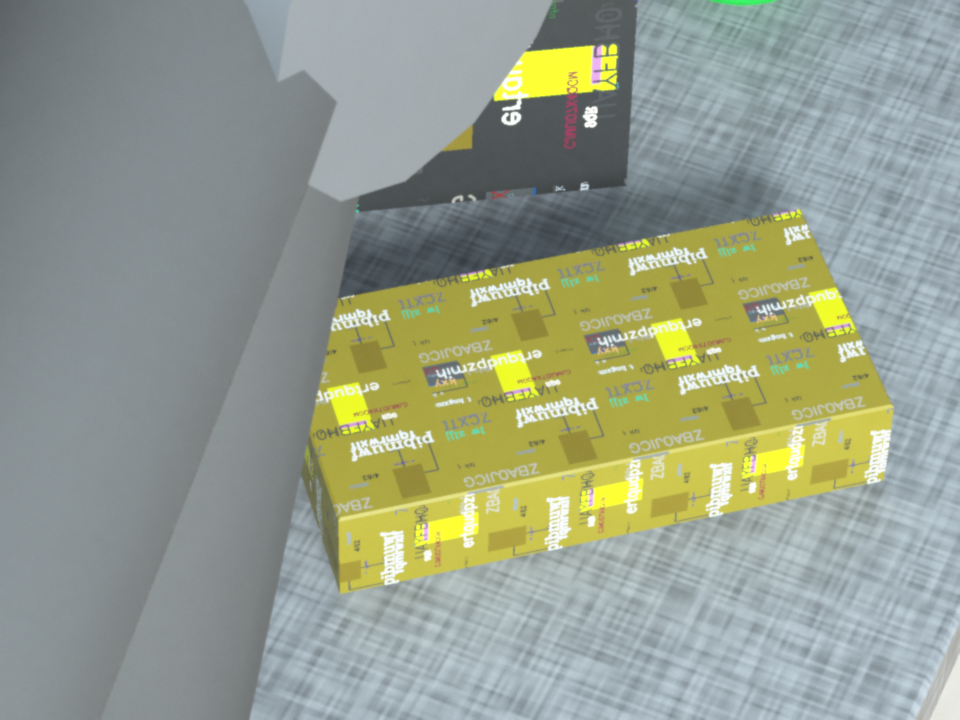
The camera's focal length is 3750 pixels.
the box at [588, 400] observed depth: 114 centimetres
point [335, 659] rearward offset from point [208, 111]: 43 centimetres
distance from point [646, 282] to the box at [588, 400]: 5 centimetres
